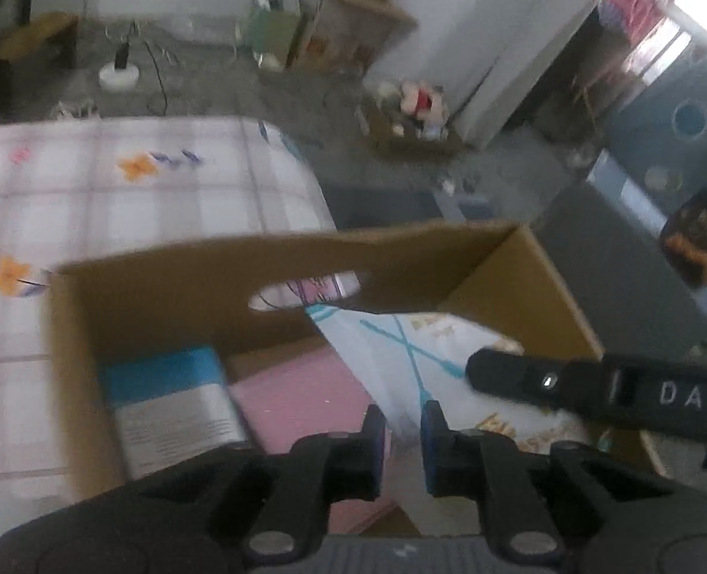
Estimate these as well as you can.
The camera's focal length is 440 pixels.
- What's the depth of point 253,239 in this frame?
Options: 19 centimetres | 12 centimetres | 31 centimetres
- 19 centimetres
- Say the depth of point 552,32.
Options: 178 centimetres | 109 centimetres
- 109 centimetres
- distance camera point 354,64
Options: 49 centimetres | 252 centimetres | 146 centimetres | 84 centimetres
- 146 centimetres
- Between point 170,430 and point 345,379, which is further from where the shot was taken?
Options: point 345,379 | point 170,430
- point 345,379
- Need to know the nearer one: point 162,418 or point 439,232.
Options: point 439,232 | point 162,418
- point 162,418
- Based on this photo, what's the distance between point 162,418 and point 253,239?
Options: 8 centimetres | 11 centimetres | 5 centimetres
- 11 centimetres
